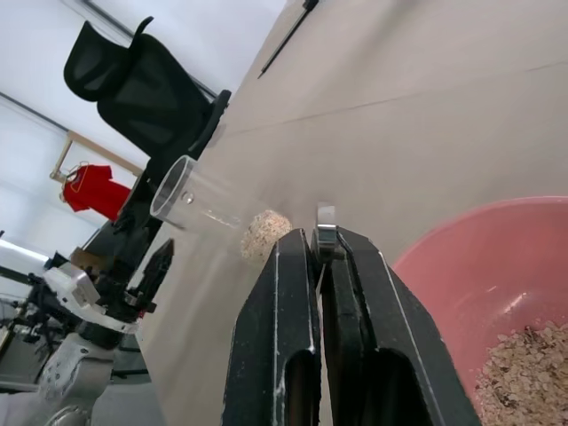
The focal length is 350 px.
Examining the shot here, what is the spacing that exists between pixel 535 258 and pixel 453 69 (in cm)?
18.8

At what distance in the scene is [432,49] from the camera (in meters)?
0.317

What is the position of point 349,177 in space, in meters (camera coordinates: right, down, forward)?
(0.062, -0.031, 0.320)

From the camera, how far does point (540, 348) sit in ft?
0.502

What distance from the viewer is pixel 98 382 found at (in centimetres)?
39.7

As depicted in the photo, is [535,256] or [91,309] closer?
[535,256]

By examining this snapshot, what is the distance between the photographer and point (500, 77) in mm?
243

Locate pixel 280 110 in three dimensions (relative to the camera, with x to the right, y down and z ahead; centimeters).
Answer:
(0.0, -15.4, 53.5)

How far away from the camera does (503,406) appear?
0.496 ft

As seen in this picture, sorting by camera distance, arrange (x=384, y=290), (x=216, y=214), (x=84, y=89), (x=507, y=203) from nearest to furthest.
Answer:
(x=384, y=290) < (x=507, y=203) < (x=216, y=214) < (x=84, y=89)

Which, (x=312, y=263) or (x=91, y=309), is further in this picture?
(x=91, y=309)

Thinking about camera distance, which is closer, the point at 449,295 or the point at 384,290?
the point at 384,290

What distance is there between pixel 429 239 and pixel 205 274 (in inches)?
13.39

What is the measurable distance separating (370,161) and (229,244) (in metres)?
0.155

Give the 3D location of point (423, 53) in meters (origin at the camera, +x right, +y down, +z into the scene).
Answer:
(0.133, -0.147, 0.325)

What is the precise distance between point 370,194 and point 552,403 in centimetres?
17.4

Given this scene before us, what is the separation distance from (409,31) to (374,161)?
16.2 cm

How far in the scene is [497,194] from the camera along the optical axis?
0.668ft

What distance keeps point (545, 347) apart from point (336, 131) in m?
0.272

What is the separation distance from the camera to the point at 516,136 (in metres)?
0.213

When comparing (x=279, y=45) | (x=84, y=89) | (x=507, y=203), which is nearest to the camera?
(x=507, y=203)

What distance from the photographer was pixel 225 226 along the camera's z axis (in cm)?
33.6

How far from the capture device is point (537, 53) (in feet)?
0.754
